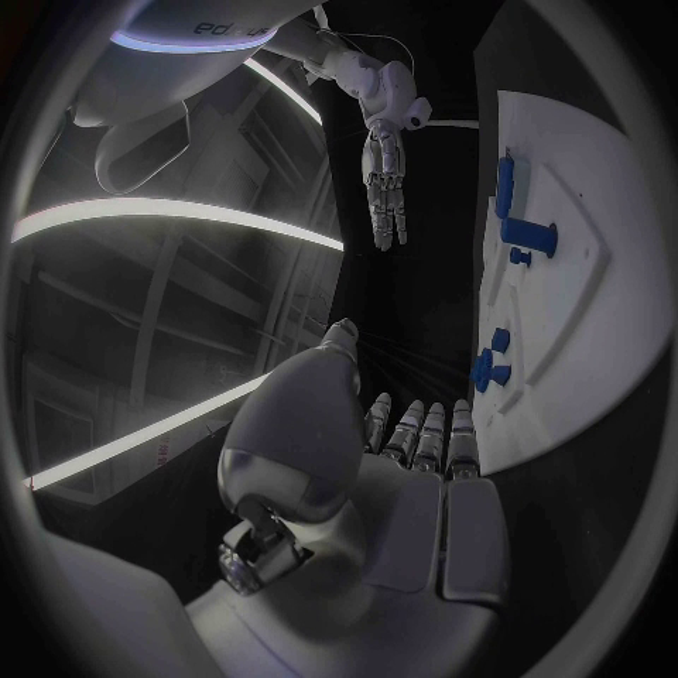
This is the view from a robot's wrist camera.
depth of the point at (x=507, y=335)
0.144 m.
